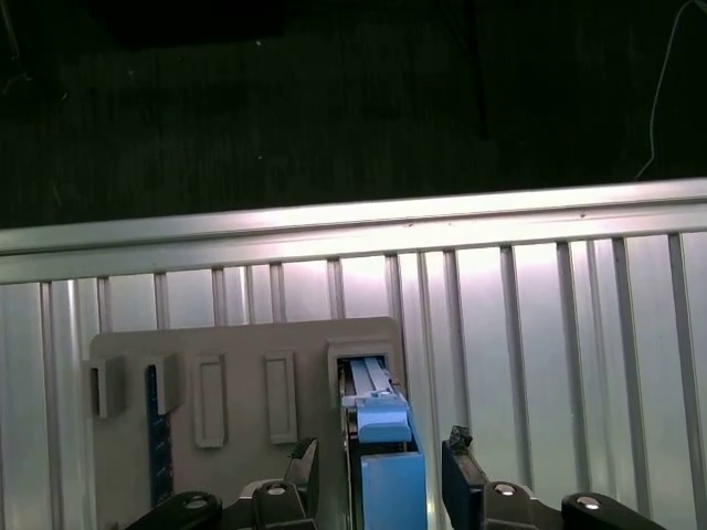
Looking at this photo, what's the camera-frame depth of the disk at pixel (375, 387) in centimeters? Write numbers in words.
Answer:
Nineteen centimetres
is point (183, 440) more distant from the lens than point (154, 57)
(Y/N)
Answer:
N
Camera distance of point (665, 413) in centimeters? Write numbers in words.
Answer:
Thirty centimetres
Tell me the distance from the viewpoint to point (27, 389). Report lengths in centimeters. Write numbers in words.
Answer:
Twenty-nine centimetres
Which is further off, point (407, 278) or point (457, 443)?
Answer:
Point (407, 278)
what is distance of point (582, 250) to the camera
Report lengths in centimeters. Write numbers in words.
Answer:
Thirty centimetres
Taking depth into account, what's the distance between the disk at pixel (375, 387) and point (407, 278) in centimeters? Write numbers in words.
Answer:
Twelve centimetres
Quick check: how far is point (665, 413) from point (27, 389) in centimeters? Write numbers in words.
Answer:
Forty-four centimetres
